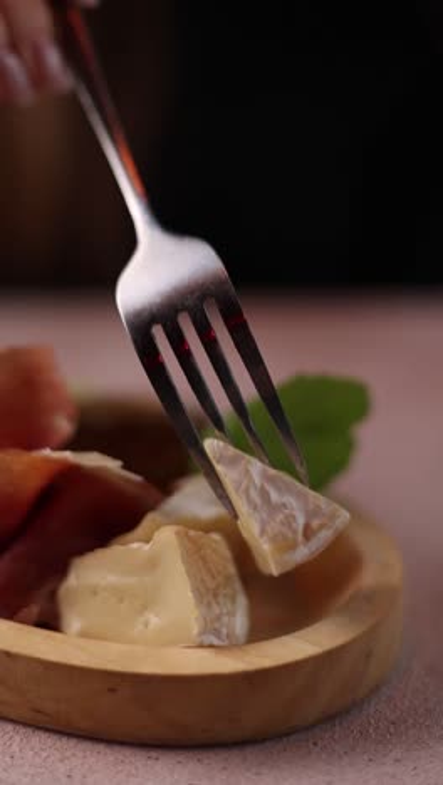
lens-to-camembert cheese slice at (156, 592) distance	387 millimeters
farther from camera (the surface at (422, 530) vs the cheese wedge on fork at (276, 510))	the surface at (422, 530)
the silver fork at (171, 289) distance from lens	434 millimeters
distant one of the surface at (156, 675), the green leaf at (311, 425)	the green leaf at (311, 425)
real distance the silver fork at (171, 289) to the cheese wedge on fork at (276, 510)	70 millimeters
